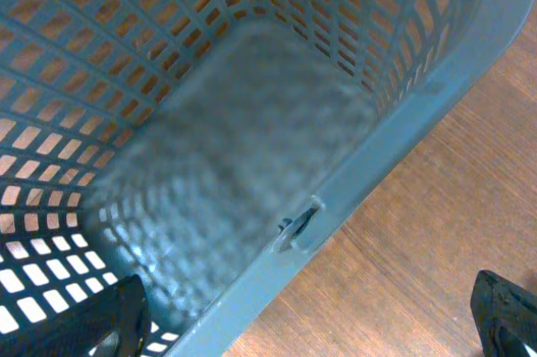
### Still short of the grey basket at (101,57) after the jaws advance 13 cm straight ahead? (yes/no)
Yes

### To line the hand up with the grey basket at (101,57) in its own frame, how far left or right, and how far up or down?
20.4 cm to the left, 3.5 cm up

